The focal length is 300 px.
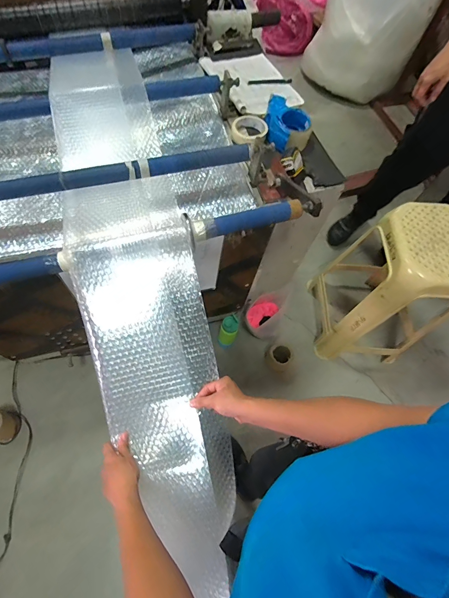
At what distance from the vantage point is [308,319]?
1496mm

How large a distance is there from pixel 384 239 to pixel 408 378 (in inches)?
27.33

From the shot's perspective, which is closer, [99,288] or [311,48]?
[99,288]

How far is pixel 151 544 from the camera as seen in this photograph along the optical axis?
1.176 feet

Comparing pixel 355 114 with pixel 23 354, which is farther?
pixel 355 114

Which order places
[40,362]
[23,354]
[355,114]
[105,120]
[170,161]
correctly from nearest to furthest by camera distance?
[170,161], [105,120], [23,354], [40,362], [355,114]

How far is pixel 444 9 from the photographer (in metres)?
1.99

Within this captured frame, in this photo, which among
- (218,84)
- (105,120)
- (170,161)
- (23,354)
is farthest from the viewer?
(23,354)

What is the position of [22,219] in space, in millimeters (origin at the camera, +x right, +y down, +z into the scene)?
(-477, -183, 665)

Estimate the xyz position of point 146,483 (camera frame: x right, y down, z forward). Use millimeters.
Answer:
(-146, 345, 507)

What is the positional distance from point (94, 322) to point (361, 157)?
8.022 ft

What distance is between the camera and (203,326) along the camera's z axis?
0.57 meters

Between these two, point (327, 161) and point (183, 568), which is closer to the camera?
point (183, 568)

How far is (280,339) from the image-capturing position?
52.48 inches

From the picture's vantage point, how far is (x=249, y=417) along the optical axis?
486 millimetres

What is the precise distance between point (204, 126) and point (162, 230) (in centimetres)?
43.4

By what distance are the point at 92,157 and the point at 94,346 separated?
442mm

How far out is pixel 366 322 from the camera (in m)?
1.15

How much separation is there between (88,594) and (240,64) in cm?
197.4

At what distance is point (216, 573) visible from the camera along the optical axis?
18.29 inches

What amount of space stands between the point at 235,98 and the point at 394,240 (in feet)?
2.12

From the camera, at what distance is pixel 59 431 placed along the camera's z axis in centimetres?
121.2

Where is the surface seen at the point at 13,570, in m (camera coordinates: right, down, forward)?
(-0.777, 1.001, 0.927)
